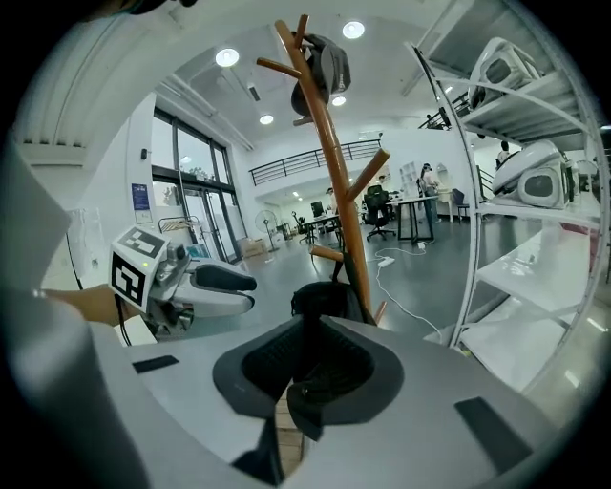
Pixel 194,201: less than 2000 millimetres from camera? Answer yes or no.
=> no
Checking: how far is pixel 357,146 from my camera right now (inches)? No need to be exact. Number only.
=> 195
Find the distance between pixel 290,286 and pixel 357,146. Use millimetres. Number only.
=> 5853
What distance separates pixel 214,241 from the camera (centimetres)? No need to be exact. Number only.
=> 352
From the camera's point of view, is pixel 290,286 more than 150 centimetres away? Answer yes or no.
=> yes
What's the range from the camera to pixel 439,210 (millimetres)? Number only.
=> 2989
